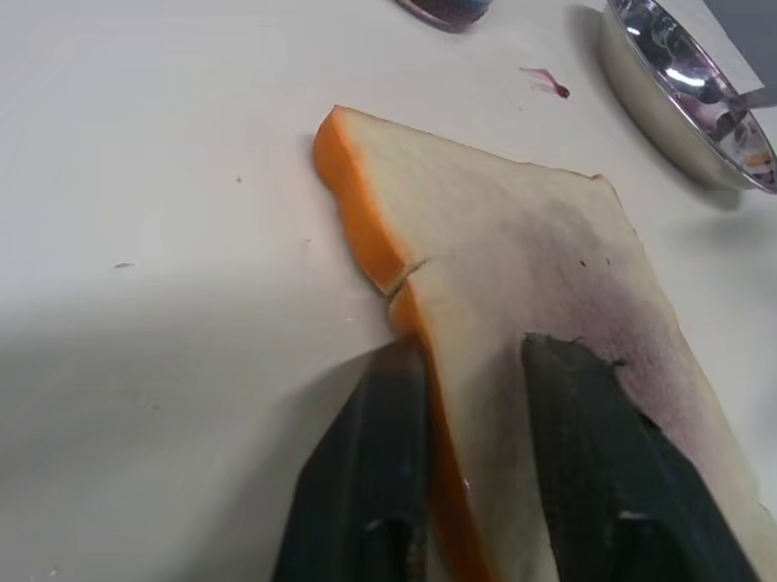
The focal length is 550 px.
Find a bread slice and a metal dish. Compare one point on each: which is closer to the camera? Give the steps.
Bread slice: at (487, 248), depth ≈ 11.6 cm
Metal dish: at (650, 90), depth ≈ 23.9 cm
Comparison: 11.6 < 23.9
Answer: bread slice
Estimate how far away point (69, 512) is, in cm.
6.5
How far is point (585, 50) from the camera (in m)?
0.267
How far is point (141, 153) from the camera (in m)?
0.093
